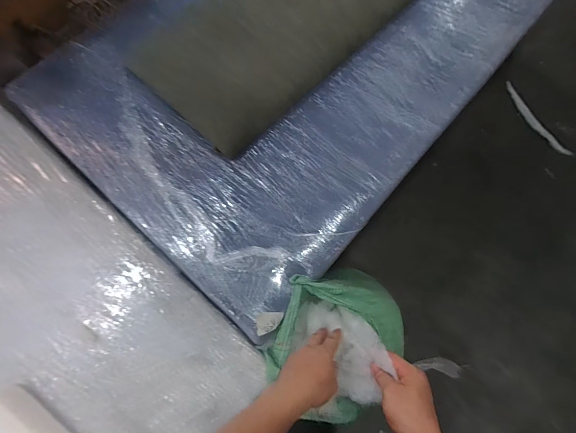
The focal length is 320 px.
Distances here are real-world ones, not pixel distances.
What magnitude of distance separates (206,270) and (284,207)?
0.665 feet

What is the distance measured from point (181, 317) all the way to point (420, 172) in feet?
3.971

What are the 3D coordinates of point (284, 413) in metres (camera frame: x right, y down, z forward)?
(-0.005, 0.250, 0.409)

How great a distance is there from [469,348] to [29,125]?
157.6 cm

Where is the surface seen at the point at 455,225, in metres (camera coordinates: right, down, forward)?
(0.702, 0.040, 1.347)

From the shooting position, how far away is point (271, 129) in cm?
72.7

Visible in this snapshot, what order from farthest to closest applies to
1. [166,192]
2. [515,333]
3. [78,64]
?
[515,333] > [78,64] > [166,192]

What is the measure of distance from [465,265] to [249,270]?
106.0 centimetres

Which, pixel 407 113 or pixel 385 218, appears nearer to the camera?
pixel 407 113

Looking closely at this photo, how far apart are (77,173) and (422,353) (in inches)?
53.10

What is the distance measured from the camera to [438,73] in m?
0.779

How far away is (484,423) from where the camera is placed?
113.6 cm

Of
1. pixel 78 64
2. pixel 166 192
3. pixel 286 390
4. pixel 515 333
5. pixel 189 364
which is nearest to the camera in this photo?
pixel 286 390

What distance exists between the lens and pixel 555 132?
143.7 cm

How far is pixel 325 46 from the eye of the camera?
75.4 cm

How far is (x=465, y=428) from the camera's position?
1.154 m

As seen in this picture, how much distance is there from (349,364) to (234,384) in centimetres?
21.0

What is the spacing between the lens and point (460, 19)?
839mm

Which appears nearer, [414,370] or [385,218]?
[414,370]

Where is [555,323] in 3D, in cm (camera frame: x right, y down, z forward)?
(98.2, 39.2, 117.9)

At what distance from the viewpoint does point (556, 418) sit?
1.082m

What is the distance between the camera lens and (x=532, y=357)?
117.4 centimetres

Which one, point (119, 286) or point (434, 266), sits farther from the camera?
point (434, 266)
